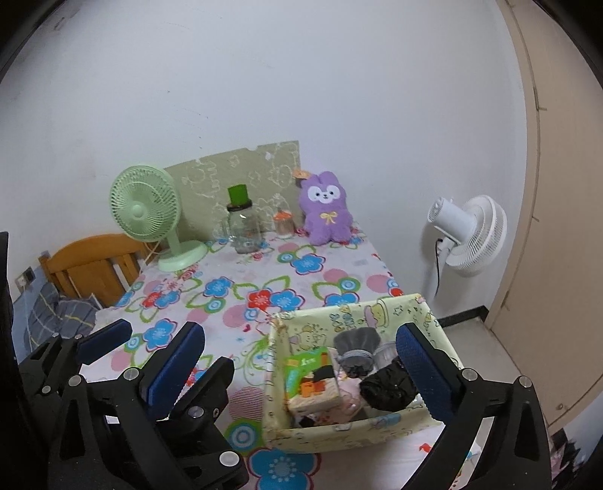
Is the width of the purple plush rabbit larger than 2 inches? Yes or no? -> yes
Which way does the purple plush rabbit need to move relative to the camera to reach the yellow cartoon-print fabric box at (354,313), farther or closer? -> closer
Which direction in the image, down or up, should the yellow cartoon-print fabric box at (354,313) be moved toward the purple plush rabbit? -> up
